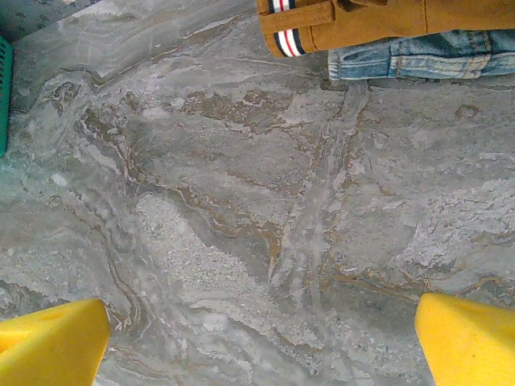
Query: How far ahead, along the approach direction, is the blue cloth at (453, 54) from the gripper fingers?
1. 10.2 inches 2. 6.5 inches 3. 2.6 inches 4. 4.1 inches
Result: 2
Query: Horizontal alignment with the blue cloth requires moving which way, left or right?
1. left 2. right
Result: 2
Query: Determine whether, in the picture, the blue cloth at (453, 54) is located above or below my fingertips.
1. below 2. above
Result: 2
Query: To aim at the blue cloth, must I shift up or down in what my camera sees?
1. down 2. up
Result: 2
